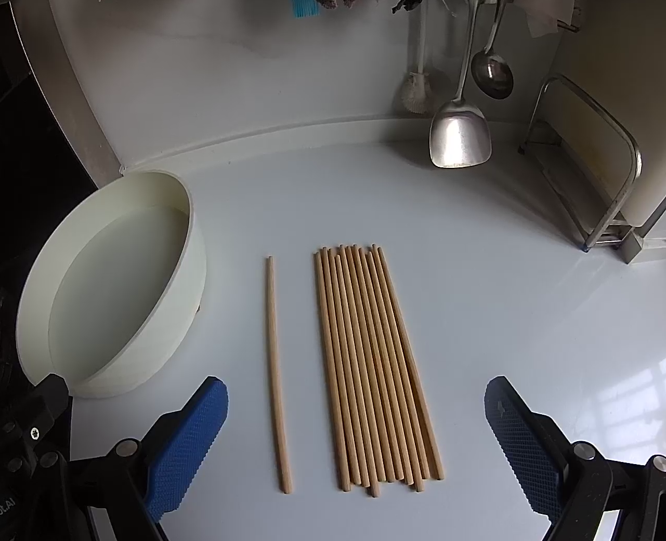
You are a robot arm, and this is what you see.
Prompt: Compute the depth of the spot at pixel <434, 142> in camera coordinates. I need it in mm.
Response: Around 382 millimetres

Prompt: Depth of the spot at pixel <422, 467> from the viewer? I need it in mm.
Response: Around 212 millimetres

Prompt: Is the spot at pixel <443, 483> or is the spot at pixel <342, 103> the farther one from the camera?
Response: The spot at pixel <342, 103>

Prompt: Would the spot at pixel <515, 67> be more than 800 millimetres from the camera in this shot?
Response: No

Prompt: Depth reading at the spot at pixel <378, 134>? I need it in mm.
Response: Around 451 millimetres

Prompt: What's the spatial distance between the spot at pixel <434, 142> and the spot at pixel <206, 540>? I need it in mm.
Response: Around 507 millimetres

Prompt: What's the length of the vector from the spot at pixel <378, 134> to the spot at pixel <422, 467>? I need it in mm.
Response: Around 435 millimetres

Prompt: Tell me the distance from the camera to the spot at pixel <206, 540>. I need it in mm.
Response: Around 184 millimetres

